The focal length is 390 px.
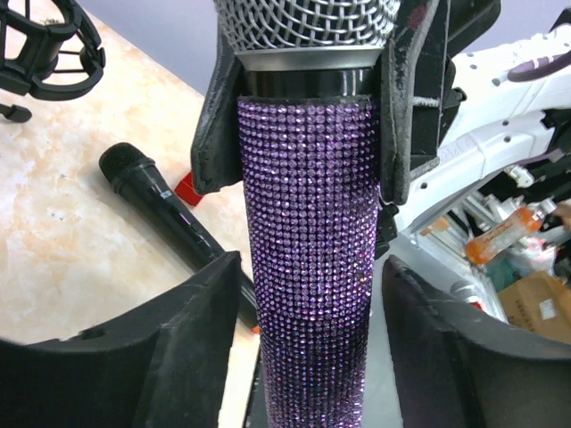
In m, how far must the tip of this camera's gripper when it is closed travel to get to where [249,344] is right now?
0.28

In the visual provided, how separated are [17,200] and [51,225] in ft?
0.11

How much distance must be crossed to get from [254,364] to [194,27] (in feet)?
1.81

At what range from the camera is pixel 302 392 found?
11.6cm

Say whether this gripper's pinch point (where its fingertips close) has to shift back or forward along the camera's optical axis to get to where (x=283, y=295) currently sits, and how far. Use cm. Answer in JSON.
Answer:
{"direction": "back", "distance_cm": 4.4}

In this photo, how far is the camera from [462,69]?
30.1 cm

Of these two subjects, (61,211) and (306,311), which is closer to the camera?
(306,311)

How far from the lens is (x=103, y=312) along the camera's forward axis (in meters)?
0.33

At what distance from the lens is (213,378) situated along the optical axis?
10.1 cm

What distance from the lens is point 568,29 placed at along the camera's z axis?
0.34 m

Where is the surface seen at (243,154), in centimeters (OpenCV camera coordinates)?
(-1.1, -1.6, 10.4)

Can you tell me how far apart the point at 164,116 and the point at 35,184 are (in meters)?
0.22

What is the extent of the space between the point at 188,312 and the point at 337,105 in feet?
0.19

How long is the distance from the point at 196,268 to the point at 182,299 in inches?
12.25

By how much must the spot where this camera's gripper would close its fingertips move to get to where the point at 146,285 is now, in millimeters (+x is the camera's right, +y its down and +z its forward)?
(-138, 48, 219)

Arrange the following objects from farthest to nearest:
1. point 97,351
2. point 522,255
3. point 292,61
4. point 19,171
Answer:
1. point 522,255
2. point 19,171
3. point 292,61
4. point 97,351

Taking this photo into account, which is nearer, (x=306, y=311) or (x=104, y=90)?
(x=306, y=311)

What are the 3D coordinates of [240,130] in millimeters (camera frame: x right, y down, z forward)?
(-12, -22, 102)

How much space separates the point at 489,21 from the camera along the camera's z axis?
24.1 cm

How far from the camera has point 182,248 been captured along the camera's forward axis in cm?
39.7

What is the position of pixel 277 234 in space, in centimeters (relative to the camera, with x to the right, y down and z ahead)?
(-0.2, 0.5, 10.1)

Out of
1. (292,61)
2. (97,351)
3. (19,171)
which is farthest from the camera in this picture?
(19,171)

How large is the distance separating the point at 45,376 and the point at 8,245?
13.09 inches

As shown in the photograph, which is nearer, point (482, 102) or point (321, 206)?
point (321, 206)

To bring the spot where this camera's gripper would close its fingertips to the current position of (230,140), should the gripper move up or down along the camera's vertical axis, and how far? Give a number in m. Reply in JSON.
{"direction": "up", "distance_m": 0.040}

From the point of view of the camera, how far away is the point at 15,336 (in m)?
0.28

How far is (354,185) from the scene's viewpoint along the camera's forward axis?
9.6cm
